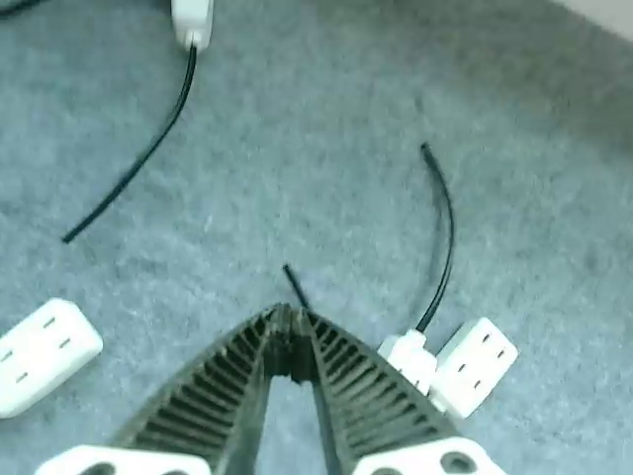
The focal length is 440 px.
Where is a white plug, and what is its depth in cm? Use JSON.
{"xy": [53, 341], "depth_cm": 22.4}
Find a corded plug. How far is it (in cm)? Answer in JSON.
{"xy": [403, 351], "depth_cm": 25.2}
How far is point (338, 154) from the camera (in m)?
0.31
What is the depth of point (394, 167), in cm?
31.5
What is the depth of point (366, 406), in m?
0.09
